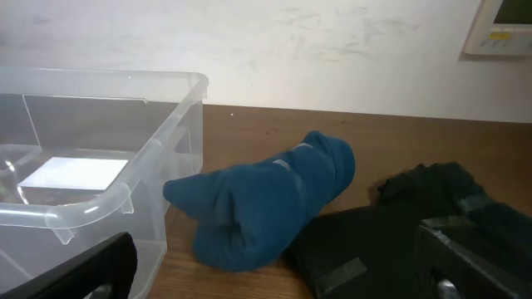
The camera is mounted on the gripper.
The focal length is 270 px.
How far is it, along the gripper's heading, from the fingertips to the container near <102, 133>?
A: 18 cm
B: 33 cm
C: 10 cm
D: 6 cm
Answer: B
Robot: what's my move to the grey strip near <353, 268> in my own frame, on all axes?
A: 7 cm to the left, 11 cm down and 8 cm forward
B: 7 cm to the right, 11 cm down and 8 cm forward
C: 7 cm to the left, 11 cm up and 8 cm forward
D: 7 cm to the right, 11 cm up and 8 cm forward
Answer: B
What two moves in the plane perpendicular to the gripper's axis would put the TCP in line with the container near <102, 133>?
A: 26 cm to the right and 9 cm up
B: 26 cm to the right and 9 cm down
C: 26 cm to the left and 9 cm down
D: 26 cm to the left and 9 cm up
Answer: C
